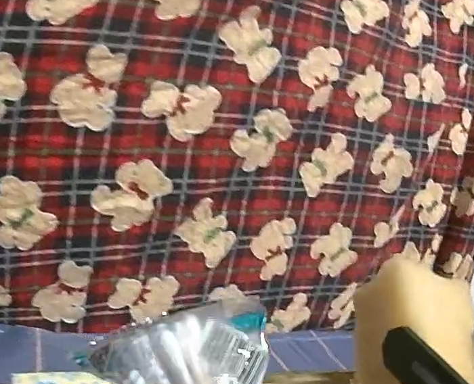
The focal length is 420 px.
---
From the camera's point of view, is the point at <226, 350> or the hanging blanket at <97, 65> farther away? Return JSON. {"answer": "hanging blanket at <97, 65>"}
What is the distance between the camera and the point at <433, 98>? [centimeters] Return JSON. {"answer_cm": 54.2}
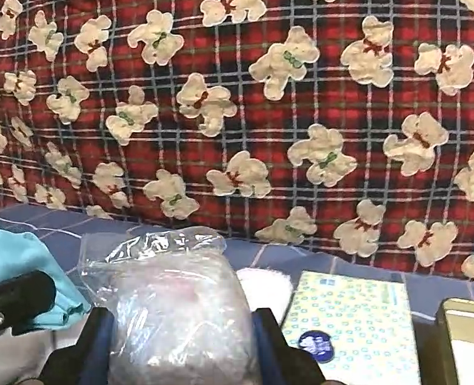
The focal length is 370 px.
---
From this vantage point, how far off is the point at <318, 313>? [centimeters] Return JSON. {"answer_cm": 23.9}
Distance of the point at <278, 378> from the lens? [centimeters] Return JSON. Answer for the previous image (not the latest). {"answer_cm": 32.4}
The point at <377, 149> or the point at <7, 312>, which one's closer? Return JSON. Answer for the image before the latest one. {"answer": "point at <7, 312>"}
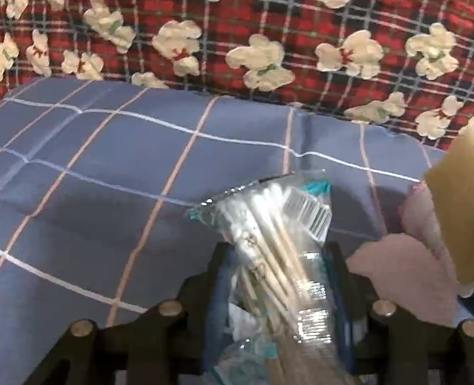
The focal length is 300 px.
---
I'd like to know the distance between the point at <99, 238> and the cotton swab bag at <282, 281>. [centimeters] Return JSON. {"answer_cm": 13.2}
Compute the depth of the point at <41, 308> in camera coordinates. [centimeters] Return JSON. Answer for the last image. {"answer_cm": 13.7}
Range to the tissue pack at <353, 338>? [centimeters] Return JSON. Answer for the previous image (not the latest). {"answer_cm": 21.2}
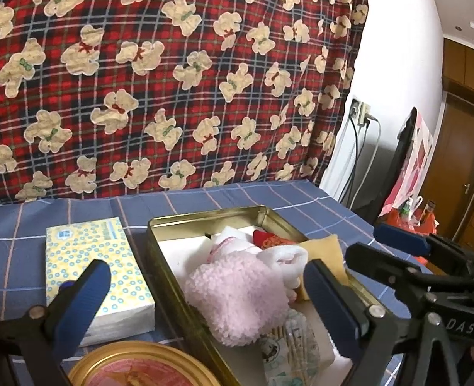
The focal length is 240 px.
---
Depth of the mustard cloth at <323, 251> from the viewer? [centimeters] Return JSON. {"answer_cm": 23.4}
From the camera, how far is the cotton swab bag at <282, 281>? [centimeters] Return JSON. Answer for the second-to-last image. {"answer_cm": 10.3}
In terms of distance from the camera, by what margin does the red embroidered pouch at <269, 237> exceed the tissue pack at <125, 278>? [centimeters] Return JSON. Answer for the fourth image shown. {"answer_cm": 12.1}
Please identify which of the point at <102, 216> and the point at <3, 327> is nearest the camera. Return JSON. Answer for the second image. {"answer": "point at <3, 327>"}
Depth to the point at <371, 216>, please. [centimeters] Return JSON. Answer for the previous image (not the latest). {"answer_cm": 23.1}
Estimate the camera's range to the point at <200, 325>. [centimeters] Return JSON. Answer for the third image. {"answer_cm": 7.7}
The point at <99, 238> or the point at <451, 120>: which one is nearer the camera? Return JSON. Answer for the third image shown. {"answer": "point at <99, 238>"}
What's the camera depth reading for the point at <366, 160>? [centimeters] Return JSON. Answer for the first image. {"answer_cm": 52.3}
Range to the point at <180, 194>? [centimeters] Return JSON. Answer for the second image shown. {"answer_cm": 47.9}
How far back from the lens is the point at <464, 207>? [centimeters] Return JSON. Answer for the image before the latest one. {"answer_cm": 10.1}
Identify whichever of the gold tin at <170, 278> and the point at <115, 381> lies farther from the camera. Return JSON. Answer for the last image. {"answer": "gold tin at <170, 278>"}
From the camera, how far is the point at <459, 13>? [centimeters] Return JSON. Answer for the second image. {"answer_cm": 32.3}
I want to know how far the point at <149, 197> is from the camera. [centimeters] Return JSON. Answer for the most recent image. {"answer_cm": 40.5}
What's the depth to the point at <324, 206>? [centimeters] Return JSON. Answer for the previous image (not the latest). {"answer_cm": 12.8}
